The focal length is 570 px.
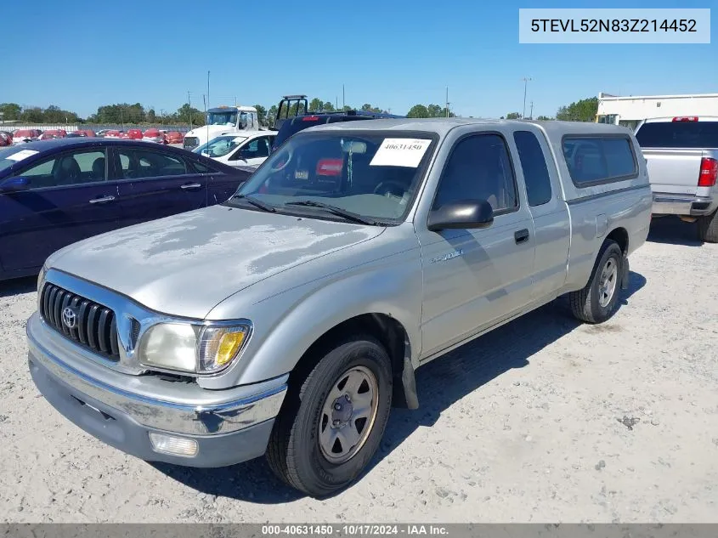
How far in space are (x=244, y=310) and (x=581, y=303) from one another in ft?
12.6

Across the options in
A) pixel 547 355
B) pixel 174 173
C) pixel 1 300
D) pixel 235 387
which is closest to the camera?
pixel 235 387

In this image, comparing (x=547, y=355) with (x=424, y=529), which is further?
(x=547, y=355)

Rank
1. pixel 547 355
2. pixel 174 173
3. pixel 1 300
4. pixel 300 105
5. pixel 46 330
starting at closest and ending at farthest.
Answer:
pixel 46 330, pixel 547 355, pixel 1 300, pixel 174 173, pixel 300 105

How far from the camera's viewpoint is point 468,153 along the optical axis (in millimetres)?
3703

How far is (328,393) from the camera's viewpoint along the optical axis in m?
2.72

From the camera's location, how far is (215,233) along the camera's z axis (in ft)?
10.7

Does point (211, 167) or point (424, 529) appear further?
point (211, 167)

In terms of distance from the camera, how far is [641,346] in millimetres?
4938

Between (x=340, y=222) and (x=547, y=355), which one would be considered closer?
(x=340, y=222)

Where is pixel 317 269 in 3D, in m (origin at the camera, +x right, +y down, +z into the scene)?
(-0.20, 0.00, 2.69)

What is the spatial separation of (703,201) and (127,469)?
8.65 meters

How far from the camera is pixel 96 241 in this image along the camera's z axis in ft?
10.7

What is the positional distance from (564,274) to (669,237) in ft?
21.8

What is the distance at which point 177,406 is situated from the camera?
2.34 metres

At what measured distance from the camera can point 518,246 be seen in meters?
3.91

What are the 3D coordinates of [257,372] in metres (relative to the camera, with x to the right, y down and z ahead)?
(-0.43, 0.44, 2.41)

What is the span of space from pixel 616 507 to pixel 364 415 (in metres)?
1.34

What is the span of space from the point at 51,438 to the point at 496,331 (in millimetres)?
3652

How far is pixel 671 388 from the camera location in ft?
13.6

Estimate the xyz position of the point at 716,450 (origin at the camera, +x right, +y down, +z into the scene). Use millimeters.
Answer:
(2106, 1070, 3369)

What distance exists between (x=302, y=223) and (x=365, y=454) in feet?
4.42

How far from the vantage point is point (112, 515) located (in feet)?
9.10
